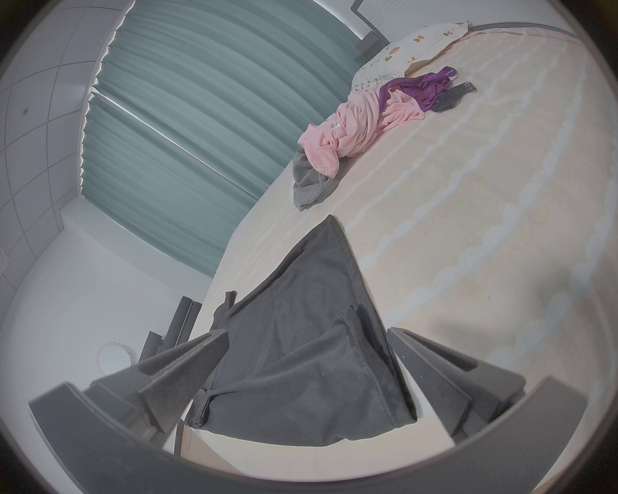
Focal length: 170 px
depth reading for the spot at 381,374: 12 cm.
depth excess of the spot at 147,268 over the spot at 374,328: 166 cm.
nearer the camera, the spot at 380,182 or the spot at 301,256: The spot at 380,182.
